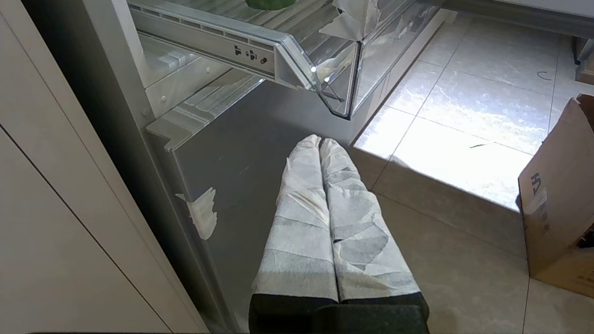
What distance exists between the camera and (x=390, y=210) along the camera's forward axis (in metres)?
1.231

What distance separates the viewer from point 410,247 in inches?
44.59

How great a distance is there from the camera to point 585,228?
886 mm

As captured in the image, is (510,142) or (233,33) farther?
(510,142)

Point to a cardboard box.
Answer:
(563, 198)

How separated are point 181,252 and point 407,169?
997 millimetres

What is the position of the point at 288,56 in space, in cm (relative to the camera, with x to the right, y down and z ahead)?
(-0.8, -10.9, 31.9)

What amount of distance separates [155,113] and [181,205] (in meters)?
0.161

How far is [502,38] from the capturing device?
198.0 cm

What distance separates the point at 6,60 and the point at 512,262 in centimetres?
136.1

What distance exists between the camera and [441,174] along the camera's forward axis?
1333 millimetres

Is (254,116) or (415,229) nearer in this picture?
(254,116)

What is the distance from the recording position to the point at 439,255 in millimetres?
1115

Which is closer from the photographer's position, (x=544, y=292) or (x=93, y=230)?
(x=93, y=230)

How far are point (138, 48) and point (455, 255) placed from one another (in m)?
1.134

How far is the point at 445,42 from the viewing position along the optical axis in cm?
196.2

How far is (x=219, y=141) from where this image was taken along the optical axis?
49.3 cm

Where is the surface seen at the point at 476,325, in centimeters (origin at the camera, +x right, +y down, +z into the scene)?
(54.8, 48.3, 98.1)
